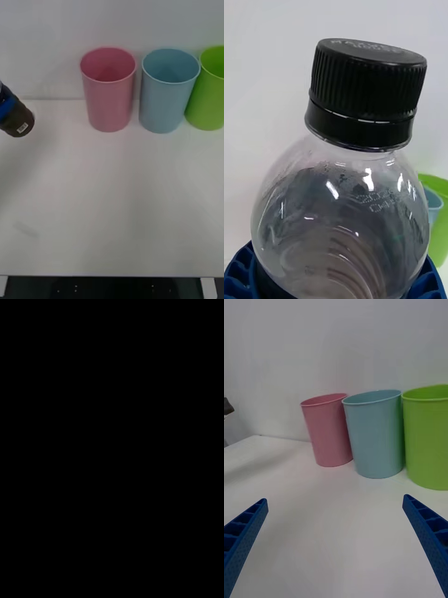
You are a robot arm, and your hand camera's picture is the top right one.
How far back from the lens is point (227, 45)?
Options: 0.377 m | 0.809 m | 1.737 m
0.377 m
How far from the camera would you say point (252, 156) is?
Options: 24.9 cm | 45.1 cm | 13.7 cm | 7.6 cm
45.1 cm
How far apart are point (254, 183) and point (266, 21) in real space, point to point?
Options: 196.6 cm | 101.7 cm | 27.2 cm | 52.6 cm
27.2 cm
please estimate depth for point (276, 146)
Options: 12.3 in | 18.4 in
18.4 in
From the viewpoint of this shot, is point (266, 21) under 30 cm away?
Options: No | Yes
No
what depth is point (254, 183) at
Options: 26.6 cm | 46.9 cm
46.9 cm
